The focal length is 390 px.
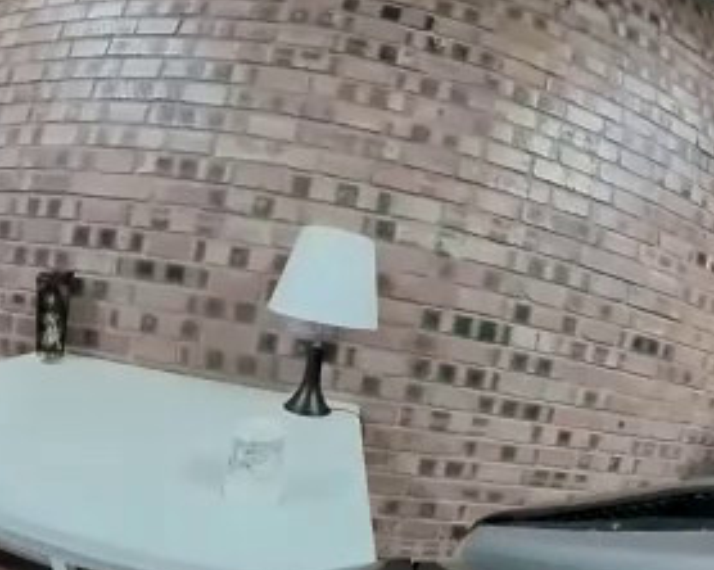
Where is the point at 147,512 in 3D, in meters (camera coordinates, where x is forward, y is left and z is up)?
(0.342, 0.229, -0.225)

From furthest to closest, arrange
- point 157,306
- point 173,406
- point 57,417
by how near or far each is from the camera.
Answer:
point 157,306 → point 173,406 → point 57,417

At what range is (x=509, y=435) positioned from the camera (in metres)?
0.900

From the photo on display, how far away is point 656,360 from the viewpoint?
3.037ft

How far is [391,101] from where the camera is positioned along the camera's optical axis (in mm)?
926

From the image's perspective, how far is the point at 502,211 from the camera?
36.31 inches

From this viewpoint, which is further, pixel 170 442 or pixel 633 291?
pixel 633 291

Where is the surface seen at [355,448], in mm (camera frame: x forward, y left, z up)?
(616, 7, -274)

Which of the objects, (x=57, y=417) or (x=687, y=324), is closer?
(x=57, y=417)

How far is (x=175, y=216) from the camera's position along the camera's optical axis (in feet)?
2.956

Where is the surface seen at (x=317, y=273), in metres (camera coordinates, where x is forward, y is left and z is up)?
(0.708, 0.071, 0.021)

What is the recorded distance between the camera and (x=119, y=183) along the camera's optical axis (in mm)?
901

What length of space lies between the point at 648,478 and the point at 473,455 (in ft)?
2.112

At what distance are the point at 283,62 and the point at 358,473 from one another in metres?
0.925

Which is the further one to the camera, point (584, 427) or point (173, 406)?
point (584, 427)

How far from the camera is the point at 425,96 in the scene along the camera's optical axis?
3.049 feet

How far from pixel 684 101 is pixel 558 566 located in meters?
1.488

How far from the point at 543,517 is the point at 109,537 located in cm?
39.4

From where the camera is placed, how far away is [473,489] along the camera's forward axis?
892 millimetres

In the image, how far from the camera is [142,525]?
318 millimetres

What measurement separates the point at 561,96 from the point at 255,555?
3.897 ft

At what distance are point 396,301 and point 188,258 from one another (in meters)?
0.493

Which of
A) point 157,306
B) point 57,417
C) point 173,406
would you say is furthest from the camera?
point 157,306
